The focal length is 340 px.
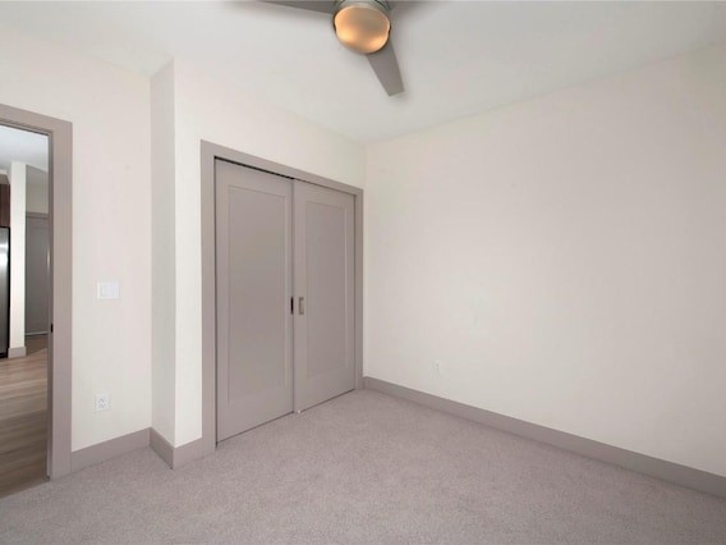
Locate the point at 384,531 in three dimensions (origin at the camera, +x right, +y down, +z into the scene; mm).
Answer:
(108, 1278, 1689)

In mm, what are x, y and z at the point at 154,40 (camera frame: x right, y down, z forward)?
(-1245, -1389, 2109)

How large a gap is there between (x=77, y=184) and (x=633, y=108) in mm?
3624

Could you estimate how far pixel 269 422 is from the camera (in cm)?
290

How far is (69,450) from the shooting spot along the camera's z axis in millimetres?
2219

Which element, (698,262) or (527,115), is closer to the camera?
(698,262)

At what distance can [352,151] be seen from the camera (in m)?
3.58

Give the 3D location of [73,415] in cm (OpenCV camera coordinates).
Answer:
(-182, 90, 225)

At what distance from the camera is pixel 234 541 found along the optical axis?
1.65 meters

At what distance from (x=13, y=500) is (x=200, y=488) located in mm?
972

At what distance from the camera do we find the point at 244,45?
6.89ft

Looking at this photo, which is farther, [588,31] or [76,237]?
[76,237]

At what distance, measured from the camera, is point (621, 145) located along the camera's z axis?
2206mm

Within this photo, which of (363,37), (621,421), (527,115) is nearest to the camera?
(363,37)

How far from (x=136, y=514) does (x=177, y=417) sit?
21.7 inches

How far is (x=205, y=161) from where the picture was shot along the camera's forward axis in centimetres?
242

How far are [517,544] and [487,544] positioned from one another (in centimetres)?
14

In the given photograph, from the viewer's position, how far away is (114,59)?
2326 mm

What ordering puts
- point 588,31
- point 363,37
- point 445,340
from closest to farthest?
point 363,37 → point 588,31 → point 445,340

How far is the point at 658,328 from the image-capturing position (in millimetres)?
2075

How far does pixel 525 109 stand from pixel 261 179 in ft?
7.15

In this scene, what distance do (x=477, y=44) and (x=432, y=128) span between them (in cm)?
118
